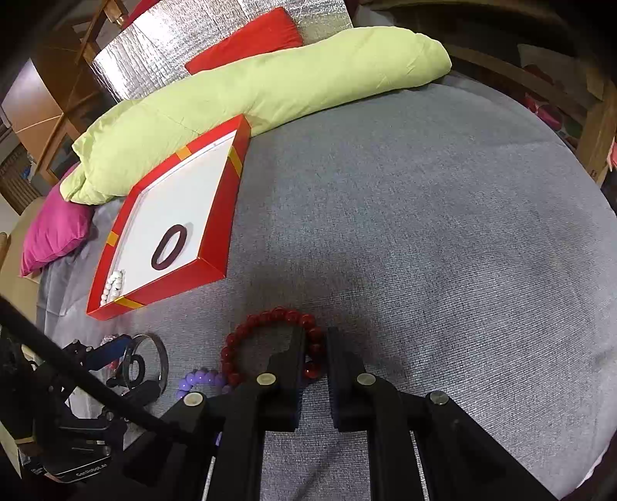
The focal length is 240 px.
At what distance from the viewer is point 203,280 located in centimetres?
17.5

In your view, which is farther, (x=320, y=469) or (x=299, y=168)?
(x=299, y=168)

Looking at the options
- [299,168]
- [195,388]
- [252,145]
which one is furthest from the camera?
[252,145]

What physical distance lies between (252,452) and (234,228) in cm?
18.8

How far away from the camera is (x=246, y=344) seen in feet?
0.470

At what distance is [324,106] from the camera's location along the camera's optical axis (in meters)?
0.277

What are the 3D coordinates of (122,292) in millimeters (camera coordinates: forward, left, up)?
(231, 243, -27)

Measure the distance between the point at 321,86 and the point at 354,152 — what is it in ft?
0.463

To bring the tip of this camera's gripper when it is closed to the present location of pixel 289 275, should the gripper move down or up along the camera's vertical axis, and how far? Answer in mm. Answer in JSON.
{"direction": "up", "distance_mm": 34}

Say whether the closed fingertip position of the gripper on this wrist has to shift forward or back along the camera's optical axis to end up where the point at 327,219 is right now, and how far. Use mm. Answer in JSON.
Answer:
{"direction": "forward", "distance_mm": 46}

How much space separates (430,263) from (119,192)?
21.23 inches

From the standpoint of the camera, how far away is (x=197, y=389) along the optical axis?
136mm

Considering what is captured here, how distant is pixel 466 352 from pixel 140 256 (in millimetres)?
341

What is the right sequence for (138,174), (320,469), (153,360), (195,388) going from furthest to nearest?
1. (138,174)
2. (153,360)
3. (195,388)
4. (320,469)

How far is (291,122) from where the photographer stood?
0.294m

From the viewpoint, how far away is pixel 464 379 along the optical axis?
9.4 centimetres

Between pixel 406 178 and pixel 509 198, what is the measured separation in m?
0.091

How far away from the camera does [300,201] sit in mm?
194

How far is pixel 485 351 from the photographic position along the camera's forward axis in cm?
9.6

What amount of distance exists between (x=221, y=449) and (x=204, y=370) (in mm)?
112

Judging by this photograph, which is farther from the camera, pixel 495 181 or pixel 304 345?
pixel 495 181

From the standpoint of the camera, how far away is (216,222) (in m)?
0.180

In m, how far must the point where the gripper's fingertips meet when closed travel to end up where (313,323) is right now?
0.009

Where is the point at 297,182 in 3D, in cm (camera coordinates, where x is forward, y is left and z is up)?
(21.0, 1.4, 8.4)

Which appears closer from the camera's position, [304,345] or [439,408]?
[439,408]

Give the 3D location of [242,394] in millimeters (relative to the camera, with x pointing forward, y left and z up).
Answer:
(72, 24, -42)

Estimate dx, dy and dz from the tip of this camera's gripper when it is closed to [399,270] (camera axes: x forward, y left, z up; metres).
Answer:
(0.008, -0.052, 0.037)
